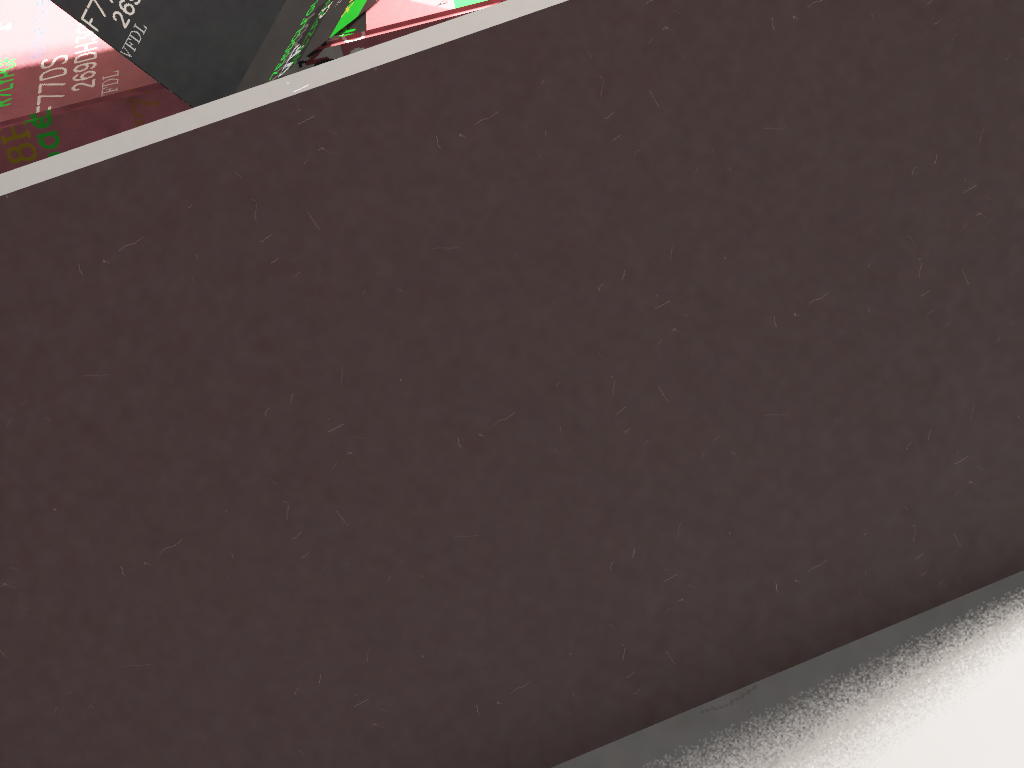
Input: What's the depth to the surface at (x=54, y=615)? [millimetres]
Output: Estimated at 694 mm.
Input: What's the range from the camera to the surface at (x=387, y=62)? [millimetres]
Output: Estimated at 663 mm.
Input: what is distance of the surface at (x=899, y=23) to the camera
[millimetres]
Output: The depth is 715 mm.
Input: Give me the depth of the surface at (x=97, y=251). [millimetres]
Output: Maybe 655 mm.
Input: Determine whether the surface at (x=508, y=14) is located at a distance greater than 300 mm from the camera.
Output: Yes
